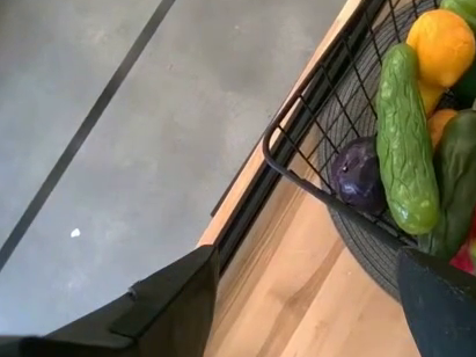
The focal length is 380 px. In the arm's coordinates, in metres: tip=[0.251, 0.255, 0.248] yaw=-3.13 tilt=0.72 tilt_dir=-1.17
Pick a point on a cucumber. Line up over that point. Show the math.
Cucumber: at (402, 141)
Where the gripper would land: (381, 300)
Offset right in the picture ~ 0.031 m
Offset up in the picture ~ 0.111 m
Picture right, in the arm's axes = (cos(yaw), sin(yaw)) = (cos(-3.13), sin(-3.13)) = (-1.000, -0.012)
Picture up, in the arm's axes = (-sin(yaw), cos(yaw)) = (0.012, -1.000)
Move = offset right * picture right + offset up * picture up = 0.031 * (-1.000, -0.012) + 0.111 * (0.012, -1.000) = (-0.030, -0.111) m
Target = tip + move = (0.251, 0.255) + (-0.030, -0.111) = (0.221, 0.144) m
Distance to move = sqrt((-0.030)**2 + (-0.111)**2) = 0.115 m
Lined up already (within 0.02 m)? 0.115 >= 0.02, so no
